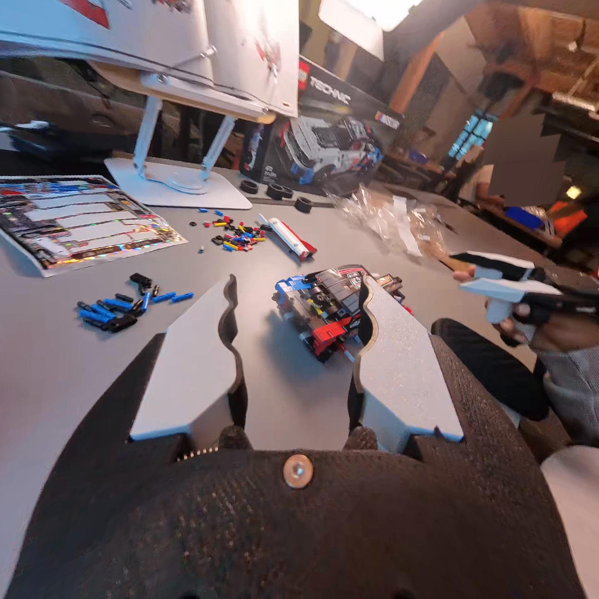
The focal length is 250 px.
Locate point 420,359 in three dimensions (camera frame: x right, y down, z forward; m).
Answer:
(0.039, 0.019, 0.080)

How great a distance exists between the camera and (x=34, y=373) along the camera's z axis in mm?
183

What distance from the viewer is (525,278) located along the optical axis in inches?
13.68

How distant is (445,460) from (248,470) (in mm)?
43

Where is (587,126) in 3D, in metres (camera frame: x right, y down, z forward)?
(5.172, -3.111, 4.512)

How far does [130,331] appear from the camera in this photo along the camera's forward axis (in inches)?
9.22

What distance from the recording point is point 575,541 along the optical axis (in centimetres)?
19.2

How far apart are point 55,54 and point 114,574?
0.41 m

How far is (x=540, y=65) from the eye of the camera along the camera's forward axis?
4763mm

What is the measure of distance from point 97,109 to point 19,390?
3314 millimetres

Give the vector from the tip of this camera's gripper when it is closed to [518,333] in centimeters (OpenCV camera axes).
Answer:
(30.2, 6.1, 19.4)

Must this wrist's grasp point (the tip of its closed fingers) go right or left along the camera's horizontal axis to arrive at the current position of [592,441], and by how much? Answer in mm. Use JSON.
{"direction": "right", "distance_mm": 376}

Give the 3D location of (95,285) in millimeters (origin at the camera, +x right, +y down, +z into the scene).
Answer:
(-207, -14, 255)

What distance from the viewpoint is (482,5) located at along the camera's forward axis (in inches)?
155.92

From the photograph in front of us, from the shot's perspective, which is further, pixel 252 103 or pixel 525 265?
pixel 252 103

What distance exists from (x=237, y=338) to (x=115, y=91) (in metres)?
3.83

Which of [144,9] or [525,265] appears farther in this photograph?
[525,265]

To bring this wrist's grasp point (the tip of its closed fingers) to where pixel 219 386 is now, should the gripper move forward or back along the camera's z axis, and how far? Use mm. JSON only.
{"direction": "back", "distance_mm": 81}

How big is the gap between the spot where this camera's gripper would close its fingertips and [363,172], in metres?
0.76

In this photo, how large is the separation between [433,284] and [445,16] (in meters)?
0.54

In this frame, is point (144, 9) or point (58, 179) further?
point (58, 179)

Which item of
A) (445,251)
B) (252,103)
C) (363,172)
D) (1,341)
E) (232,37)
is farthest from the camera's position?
(363,172)

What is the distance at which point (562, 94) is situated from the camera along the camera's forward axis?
4718mm

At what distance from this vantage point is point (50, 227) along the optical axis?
0.28 m

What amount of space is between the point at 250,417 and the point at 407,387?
0.18 m

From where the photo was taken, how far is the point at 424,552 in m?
0.04

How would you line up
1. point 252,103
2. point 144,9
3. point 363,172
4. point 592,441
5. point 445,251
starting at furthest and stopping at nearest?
point 363,172, point 445,251, point 252,103, point 592,441, point 144,9
